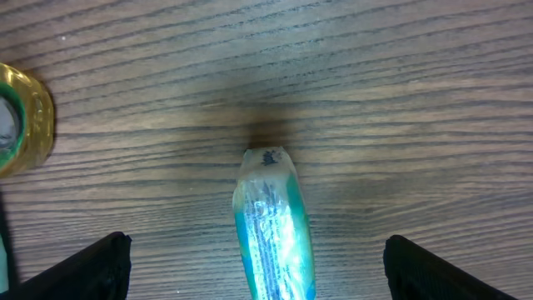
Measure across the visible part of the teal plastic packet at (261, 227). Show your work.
Actual size ≈ 3.0 cm
Opposite edges: (237, 232), (307, 220)
Apparent size = √((307 - 237)² + (232 - 220)²) = 71 px
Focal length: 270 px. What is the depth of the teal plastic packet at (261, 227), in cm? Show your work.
Depth = focal length × actual size / apparent size = 270 × 3.0 / 71 = 11.4 cm
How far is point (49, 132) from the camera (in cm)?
15.2
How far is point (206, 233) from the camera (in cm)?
16.9
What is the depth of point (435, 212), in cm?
16.7
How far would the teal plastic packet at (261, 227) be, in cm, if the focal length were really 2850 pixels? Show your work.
Depth = focal length × actual size / apparent size = 2850 × 3.0 / 71 = 120.4 cm
